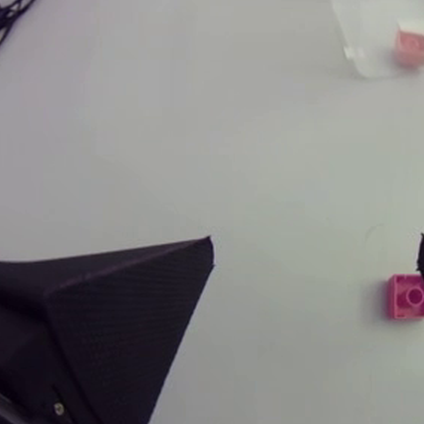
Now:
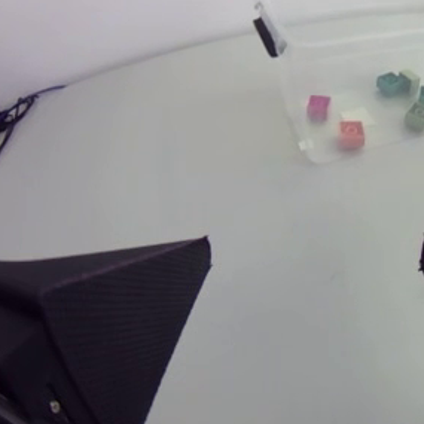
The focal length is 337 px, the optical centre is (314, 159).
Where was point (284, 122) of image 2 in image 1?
[327, 23]
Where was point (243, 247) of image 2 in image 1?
[260, 174]
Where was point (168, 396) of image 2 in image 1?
hidden
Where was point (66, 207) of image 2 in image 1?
[56, 111]
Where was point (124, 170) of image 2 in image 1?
[126, 67]
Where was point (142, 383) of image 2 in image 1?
on the gripper
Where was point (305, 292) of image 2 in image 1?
[333, 243]
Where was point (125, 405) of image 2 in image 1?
on the gripper
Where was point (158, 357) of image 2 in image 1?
on the gripper
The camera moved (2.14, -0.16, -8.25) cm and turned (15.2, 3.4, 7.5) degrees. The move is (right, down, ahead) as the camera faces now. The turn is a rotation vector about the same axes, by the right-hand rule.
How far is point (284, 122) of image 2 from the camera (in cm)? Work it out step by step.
In image 1: (327, 23)
Lens distortion: too large to triangulate
Estimated depth ≈ 48.5 cm
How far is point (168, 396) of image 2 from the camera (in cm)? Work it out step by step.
In image 1: hidden, so can't triangulate
Estimated depth ≈ 23.3 cm
